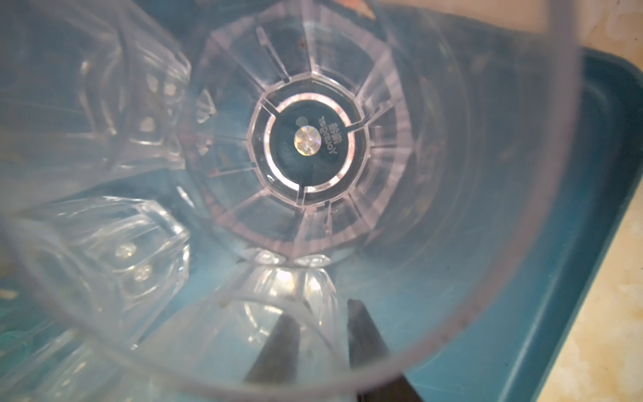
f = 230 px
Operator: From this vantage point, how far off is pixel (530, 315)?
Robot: Around 13.7 cm.
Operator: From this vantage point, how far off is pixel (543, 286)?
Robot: Around 13.4 cm.
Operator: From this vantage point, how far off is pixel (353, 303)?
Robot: Around 9.6 cm.
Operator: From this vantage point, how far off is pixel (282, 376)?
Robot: Around 6.5 cm.
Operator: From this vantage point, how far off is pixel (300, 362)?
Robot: Around 7.9 cm.
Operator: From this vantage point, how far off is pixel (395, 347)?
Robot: Around 11.2 cm.
